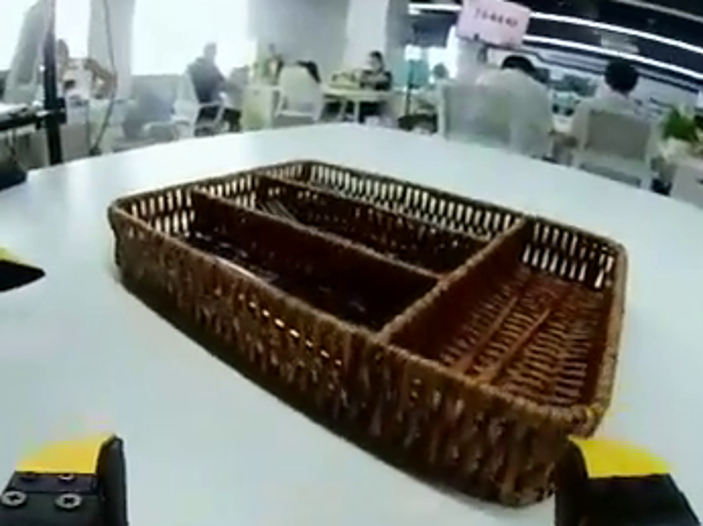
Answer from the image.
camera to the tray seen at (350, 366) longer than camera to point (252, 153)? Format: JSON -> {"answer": false}
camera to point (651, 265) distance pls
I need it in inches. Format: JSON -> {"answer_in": 16.7}
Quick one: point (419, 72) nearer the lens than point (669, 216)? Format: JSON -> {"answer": false}
